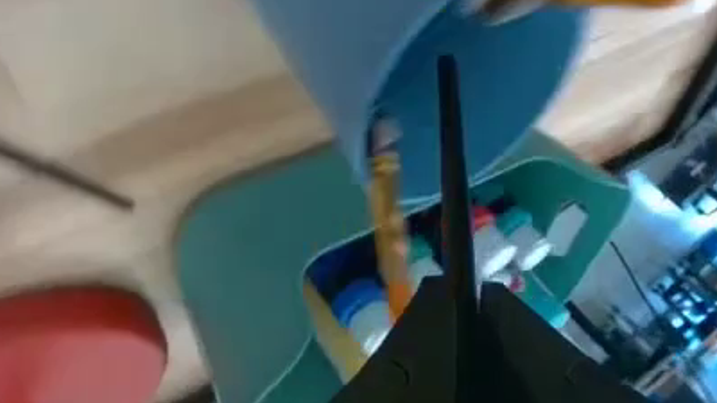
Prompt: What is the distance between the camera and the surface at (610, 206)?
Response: Approx. 37.2 centimetres

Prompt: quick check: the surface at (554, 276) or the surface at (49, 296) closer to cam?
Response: The surface at (49, 296)

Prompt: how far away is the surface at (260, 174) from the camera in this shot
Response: Approx. 32.2 centimetres

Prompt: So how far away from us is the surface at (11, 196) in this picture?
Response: Approx. 25.8 centimetres

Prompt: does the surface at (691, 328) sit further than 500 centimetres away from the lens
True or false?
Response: False

